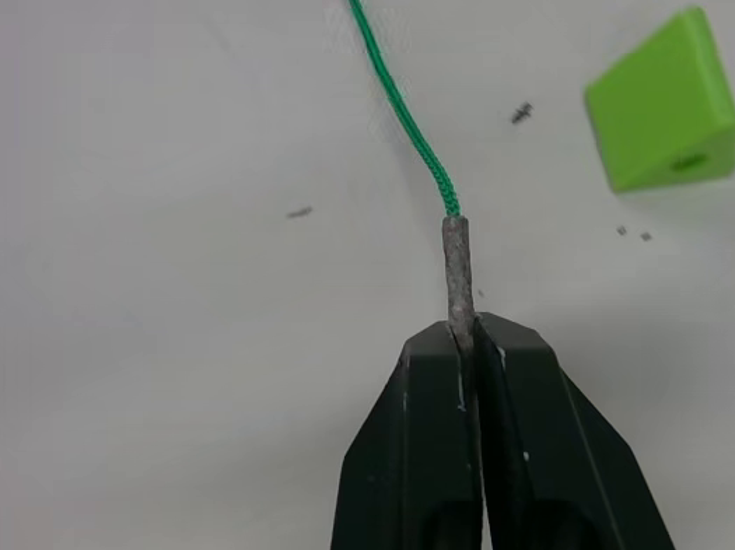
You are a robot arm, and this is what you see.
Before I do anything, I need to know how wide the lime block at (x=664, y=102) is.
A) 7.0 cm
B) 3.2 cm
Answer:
B
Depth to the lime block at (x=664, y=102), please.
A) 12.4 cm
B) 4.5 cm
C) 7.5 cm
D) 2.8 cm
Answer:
A
